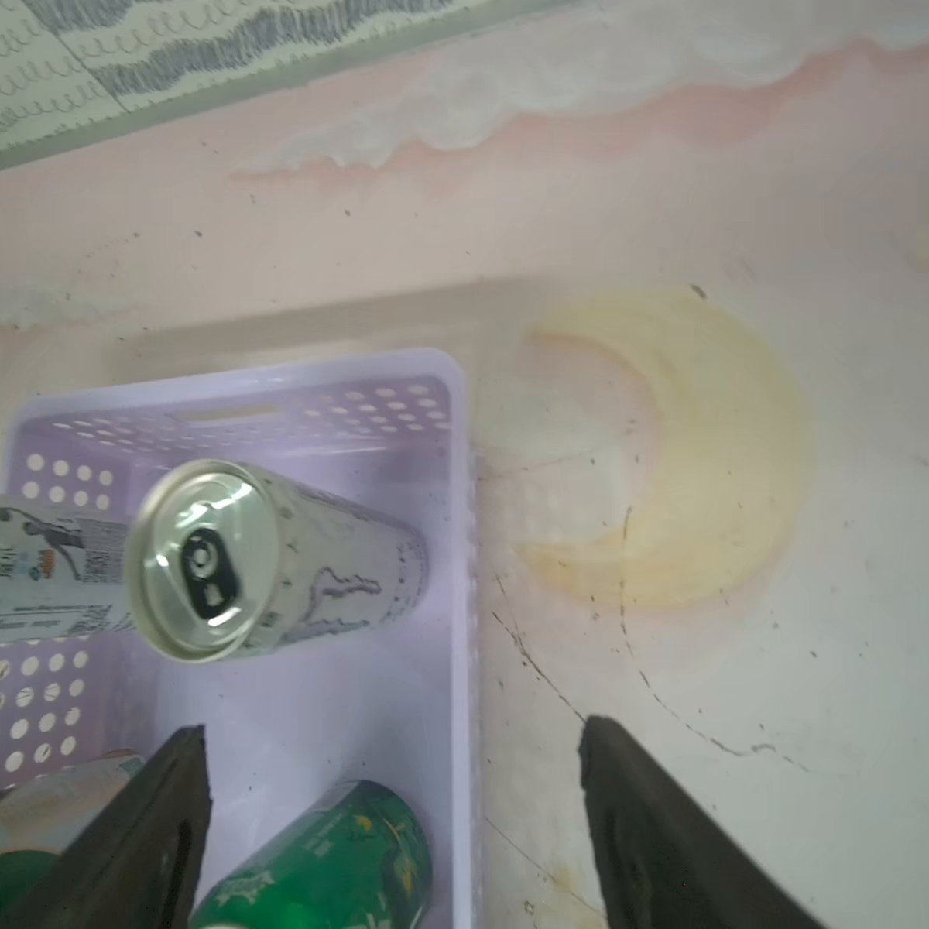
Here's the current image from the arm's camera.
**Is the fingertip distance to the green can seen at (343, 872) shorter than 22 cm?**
Yes.

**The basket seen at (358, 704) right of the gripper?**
No.

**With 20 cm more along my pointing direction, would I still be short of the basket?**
No.

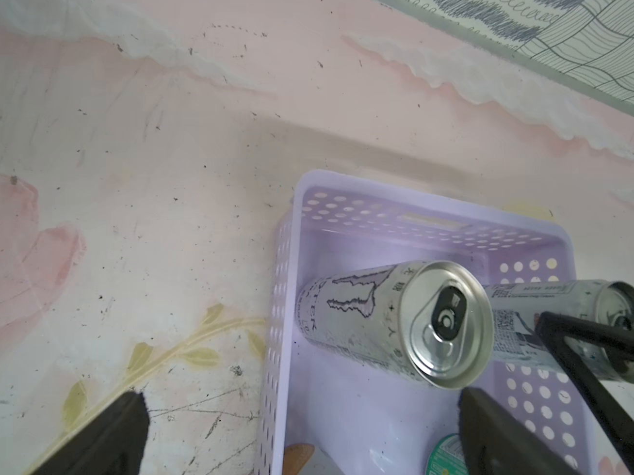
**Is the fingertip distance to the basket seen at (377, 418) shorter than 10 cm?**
No.

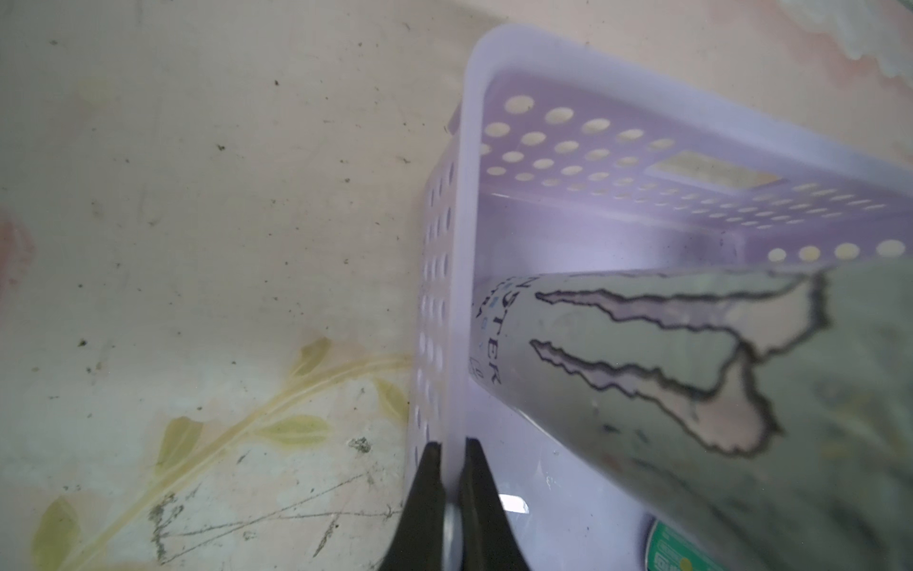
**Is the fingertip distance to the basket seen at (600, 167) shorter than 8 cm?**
No.

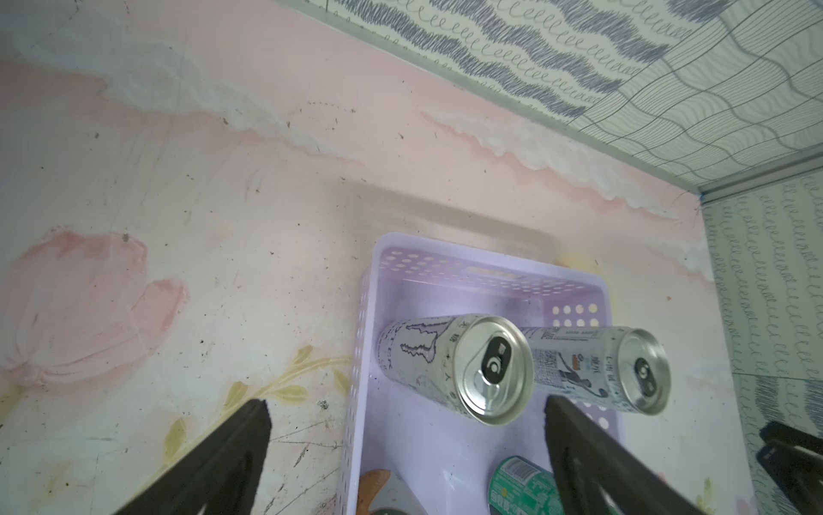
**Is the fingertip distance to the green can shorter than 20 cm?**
No.

